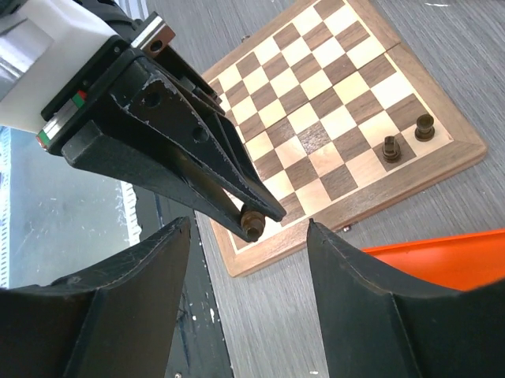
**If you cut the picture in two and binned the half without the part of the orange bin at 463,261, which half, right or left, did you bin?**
Left

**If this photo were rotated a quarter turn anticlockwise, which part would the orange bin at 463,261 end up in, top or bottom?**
Top

